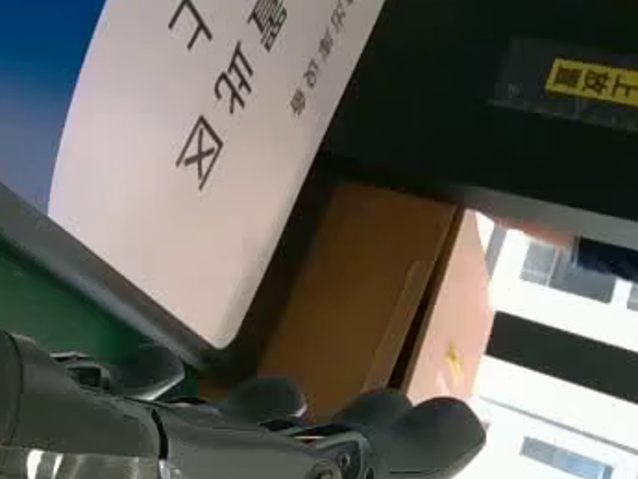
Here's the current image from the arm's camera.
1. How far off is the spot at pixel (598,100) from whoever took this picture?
About 17.9 inches from the camera.
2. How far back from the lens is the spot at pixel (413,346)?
19.8 inches or so.
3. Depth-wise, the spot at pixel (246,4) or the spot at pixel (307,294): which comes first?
The closer one is the spot at pixel (246,4).
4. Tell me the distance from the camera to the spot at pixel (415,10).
About 20.2 inches from the camera.
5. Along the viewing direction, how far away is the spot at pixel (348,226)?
Looks like 21.0 inches.
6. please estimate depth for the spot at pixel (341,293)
The depth is 20.3 inches.
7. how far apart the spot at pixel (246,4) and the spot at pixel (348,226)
They're about 7.2 inches apart.
